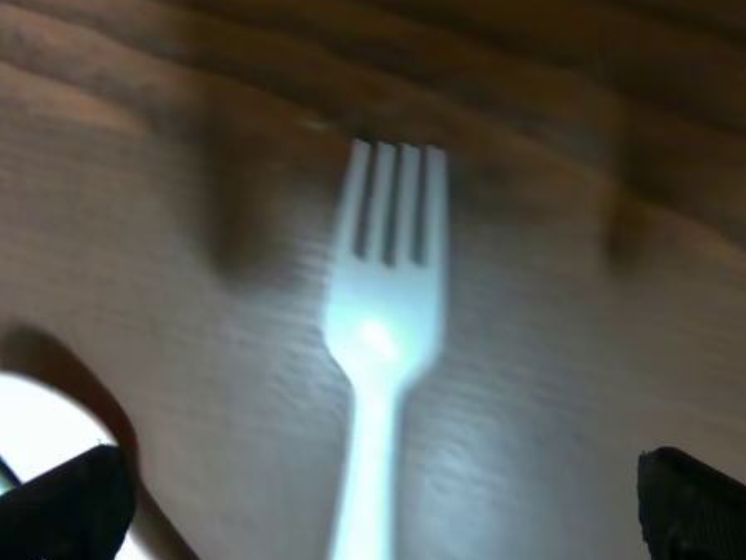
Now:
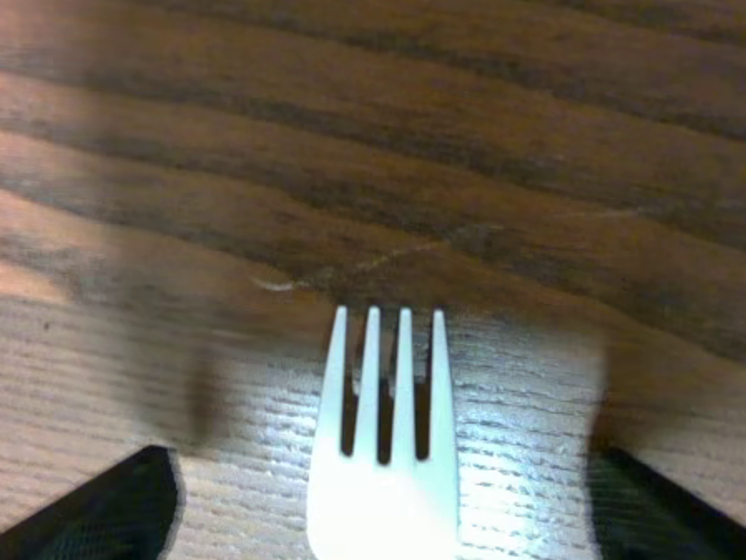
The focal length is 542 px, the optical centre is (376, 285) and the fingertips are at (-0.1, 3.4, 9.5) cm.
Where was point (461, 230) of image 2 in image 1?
[455, 81]
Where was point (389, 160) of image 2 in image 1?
[403, 21]
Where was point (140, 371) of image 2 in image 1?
[197, 197]
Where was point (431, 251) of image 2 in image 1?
[434, 98]
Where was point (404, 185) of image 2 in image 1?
[414, 43]
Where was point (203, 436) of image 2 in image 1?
[246, 257]
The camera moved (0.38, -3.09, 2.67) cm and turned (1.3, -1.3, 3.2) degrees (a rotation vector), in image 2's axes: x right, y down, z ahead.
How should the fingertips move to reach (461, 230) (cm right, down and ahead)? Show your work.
Match in image 1: (455, 81)
Lens distortion: small
Without the rotation = (455, 81) rotated by (-1.3, 1.3, -3.2) degrees = (456, 90)
Disparity in y = 90 - 230 = -140 px
Pixels from centre = 90 - 285 = -195 px
Depth = (focal length * move down - pixels from centre * move ahead) / disparity = (542 * (-3.09) - (-195) * 2.67) / (-140) = (-1674.78 - (-520.65)) / (-140) = -1154.13 / (-140) = 8.2 cm
Right of the camera = (x - centre x) * depth / focal length = (461 - 376) * 8.2 / 542 = 1.3 cm
Down from the camera = (y - centre y) * depth / focal length = (230 - 285) * 8.2 / 542 = -0.8 cm
Offset = (right, down, depth) - fingertips = (1.3, -0.8, 8.2) - (-0.1, 3.4, 9.5) = (1.4, -4.2, -1.3) cm
If I closed now, would that point be between the fingertips? no
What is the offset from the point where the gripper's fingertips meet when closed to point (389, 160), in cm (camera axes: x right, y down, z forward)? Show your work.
Match in image 1: (403, 21)
Lens distortion: small
Without the rotation = (403, 21) rotated by (-1.3, 1.3, -3.2) degrees = (401, 34)
Disparity in y = 34 - 160 = -126 px
Pixels from centre = 34 - 285 = -251 px
Depth = (focal length * move down - pixels from centre * move ahead) / disparity = (542 * (-3.09) - (-251) * 2.67) / (-126) = (-1674.78 - (-670.17)) / (-126) = -1004.61 / (-126) = 8.0 cm
Right of the camera = (x - centre x) * depth / focal length = (389 - 376) * 8.0 / 542 = 0.2 cm
Down from the camera = (y - centre y) * depth / focal length = (160 - 285) * 8.0 / 542 = -1.8 cm
Offset = (right, down, depth) - fingertips = (0.2, -1.8, 8.0) - (-0.1, 3.4, 9.5) = (0.3, -5.2, -1.5) cm
If I closed now, would that point be between the fingertips? no
